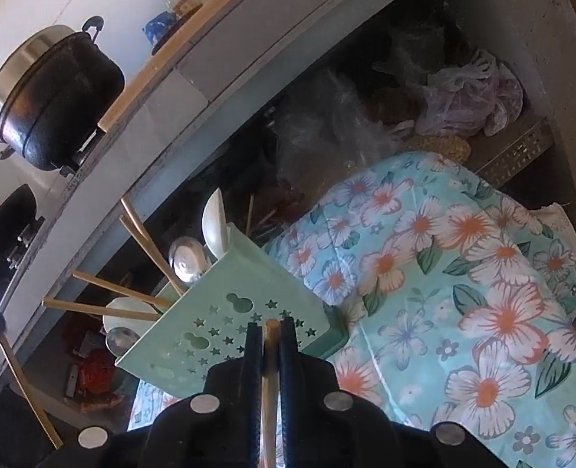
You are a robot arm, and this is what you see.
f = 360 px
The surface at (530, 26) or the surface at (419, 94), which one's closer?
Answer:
The surface at (530, 26)
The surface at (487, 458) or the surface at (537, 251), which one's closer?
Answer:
The surface at (487, 458)
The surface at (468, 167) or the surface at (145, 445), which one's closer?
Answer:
The surface at (145, 445)
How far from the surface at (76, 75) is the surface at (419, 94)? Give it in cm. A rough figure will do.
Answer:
61 cm
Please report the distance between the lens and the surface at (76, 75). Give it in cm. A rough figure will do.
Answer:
53 cm
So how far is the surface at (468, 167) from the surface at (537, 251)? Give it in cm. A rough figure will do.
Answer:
18 cm
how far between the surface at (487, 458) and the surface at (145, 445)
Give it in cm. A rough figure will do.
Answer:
7 cm
